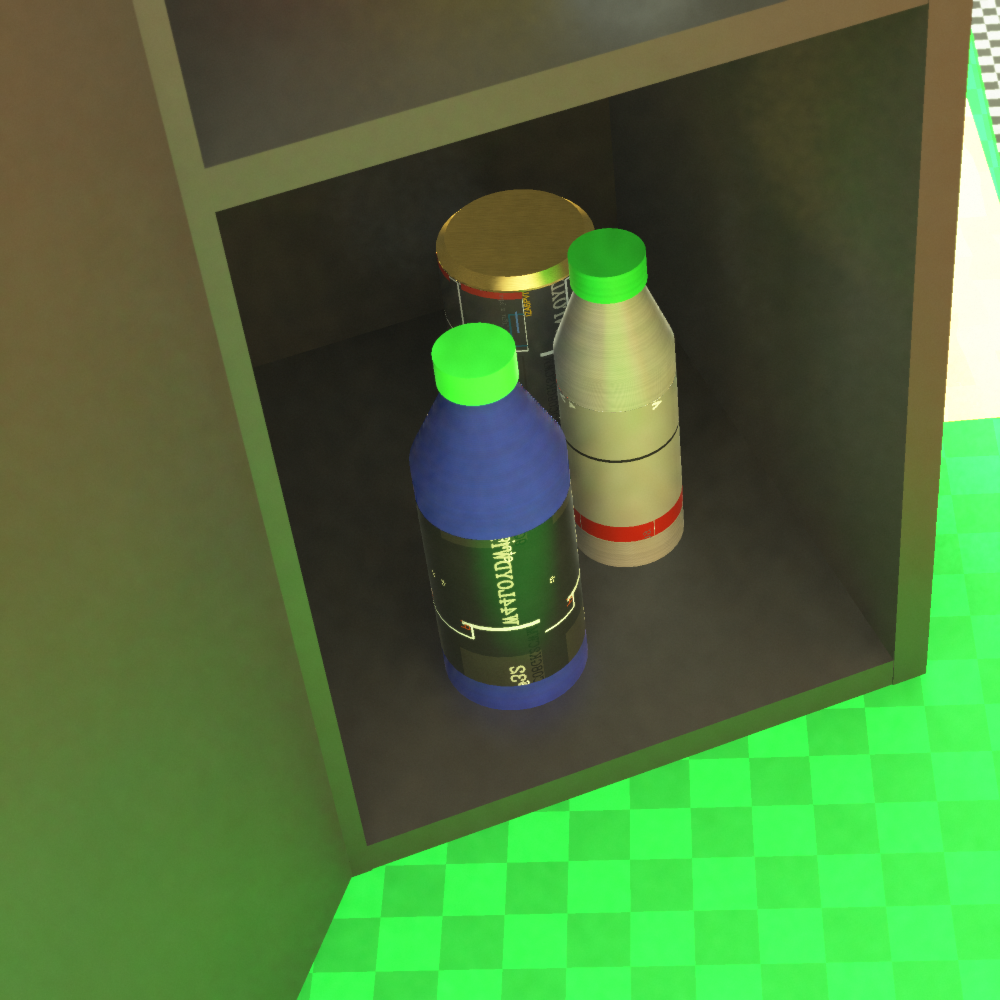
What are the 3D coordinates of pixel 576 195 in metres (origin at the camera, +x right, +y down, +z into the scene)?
(0.037, -0.146, 1.010)

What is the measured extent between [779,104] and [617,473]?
166 millimetres

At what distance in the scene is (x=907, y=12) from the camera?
2.124ft

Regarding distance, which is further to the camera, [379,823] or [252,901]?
[379,823]

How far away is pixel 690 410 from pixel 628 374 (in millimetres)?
145

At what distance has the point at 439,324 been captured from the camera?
1.019 m

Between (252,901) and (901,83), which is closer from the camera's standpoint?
(901,83)

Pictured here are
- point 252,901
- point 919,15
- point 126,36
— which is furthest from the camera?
point 252,901

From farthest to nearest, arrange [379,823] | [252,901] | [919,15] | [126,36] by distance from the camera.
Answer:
1. [379,823]
2. [252,901]
3. [919,15]
4. [126,36]

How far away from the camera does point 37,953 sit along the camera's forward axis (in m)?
0.574

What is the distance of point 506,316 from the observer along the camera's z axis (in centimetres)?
85.6

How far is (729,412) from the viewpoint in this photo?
95.1cm

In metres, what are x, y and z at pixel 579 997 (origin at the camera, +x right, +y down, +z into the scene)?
(0.029, 0.181, 0.767)

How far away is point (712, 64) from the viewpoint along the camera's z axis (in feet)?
2.030

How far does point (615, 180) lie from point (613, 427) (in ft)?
0.700

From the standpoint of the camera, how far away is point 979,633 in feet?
2.853

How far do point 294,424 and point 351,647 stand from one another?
0.144 metres

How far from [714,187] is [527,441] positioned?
17.4 cm

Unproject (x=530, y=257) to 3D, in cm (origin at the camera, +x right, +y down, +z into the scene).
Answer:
(1.2, -9.8, 85.3)

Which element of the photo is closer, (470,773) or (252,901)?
(252,901)

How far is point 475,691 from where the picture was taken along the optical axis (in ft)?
2.769

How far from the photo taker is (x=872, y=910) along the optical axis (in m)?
0.781

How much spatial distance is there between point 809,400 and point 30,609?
0.395m
